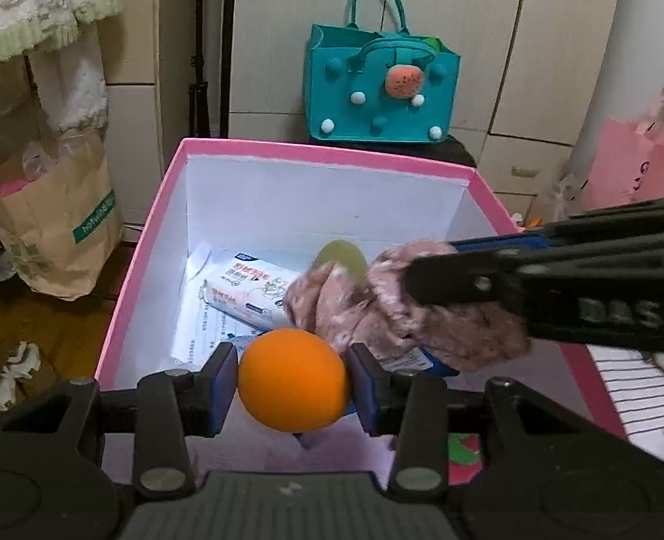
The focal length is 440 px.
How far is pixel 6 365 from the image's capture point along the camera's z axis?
0.823m

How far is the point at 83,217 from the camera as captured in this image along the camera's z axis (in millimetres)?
857

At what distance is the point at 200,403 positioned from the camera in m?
0.102

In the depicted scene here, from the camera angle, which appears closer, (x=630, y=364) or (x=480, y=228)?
(x=480, y=228)

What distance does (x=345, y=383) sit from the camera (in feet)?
0.472

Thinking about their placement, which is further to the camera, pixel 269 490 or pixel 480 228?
pixel 480 228

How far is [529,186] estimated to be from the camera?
4.087ft

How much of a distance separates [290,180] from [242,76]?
2.345 ft

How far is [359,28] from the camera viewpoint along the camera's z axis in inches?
33.36

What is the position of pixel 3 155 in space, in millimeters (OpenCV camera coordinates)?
(-873, -302, 892)

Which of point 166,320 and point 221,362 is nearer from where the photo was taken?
point 221,362

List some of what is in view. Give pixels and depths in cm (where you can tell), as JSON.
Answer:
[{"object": "orange ball", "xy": [292, 380], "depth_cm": 13.8}, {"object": "pink box", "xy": [318, 154], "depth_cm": 27.4}, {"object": "cloth", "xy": [376, 306]}, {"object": "white tissue pack", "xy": [251, 291], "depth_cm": 27.9}]

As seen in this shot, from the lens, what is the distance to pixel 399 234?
0.319m

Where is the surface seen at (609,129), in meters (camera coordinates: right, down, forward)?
(0.730, -0.347, 0.918)

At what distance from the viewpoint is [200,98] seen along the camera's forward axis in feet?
3.591

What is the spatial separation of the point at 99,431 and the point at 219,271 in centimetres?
21.7

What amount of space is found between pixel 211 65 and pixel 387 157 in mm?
933

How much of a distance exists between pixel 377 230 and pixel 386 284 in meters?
0.152
